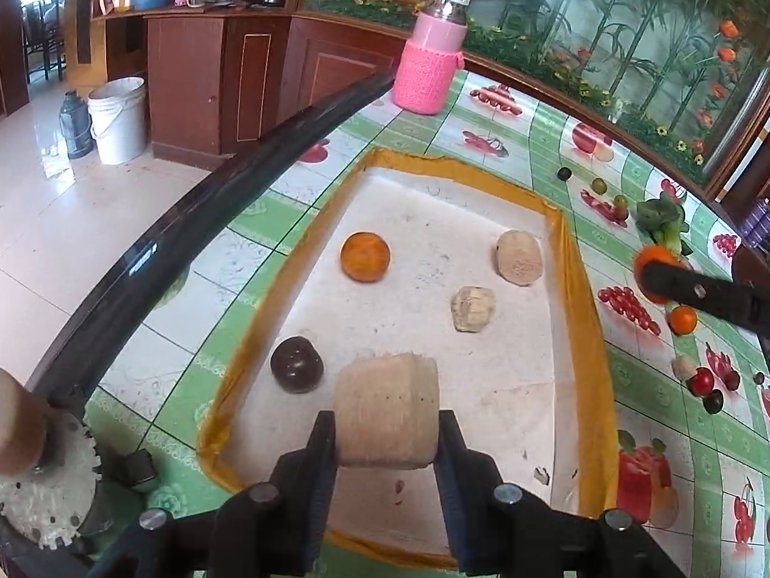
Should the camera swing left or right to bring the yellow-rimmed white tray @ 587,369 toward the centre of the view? Right.
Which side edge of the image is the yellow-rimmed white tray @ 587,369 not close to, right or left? Left.
